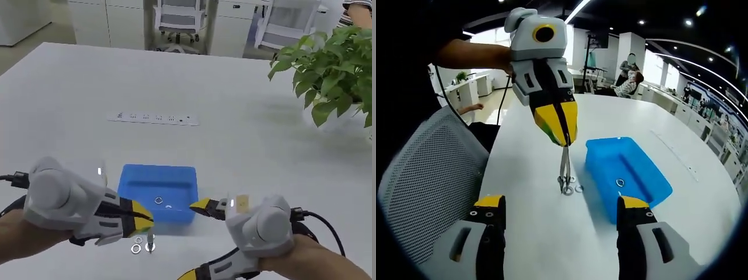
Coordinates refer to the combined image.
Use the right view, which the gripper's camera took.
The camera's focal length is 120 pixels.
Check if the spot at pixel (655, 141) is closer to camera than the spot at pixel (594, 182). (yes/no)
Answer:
No
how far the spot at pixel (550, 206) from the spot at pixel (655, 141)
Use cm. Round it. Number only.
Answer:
41
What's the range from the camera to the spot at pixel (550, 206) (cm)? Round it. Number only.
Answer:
18
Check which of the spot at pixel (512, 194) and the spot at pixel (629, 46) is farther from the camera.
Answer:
spot at pixel (629, 46)
